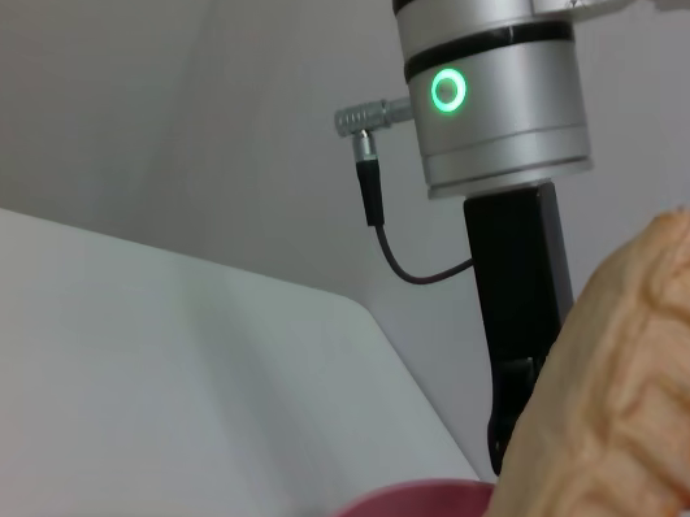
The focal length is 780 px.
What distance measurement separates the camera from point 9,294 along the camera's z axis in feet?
1.819

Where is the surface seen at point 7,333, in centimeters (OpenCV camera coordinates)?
(-22.0, 4.9, 51.5)

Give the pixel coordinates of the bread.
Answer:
(613, 402)

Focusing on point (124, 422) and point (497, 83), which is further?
point (124, 422)

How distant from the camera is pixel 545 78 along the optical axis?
10.35 inches

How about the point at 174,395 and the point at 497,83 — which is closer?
the point at 497,83

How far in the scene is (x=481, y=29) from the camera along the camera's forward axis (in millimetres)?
259

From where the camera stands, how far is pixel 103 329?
57.0 centimetres

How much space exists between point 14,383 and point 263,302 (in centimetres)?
28.3

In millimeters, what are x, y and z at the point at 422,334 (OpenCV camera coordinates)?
(73, 71, 737)

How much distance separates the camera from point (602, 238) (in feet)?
1.947

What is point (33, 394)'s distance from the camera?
0.475m

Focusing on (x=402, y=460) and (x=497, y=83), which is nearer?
(x=497, y=83)

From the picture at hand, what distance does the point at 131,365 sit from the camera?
21.45 inches

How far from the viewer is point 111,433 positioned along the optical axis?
47.5cm

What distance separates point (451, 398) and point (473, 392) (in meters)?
0.028

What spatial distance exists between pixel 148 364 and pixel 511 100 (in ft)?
1.228

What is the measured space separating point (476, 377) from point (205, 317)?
233mm
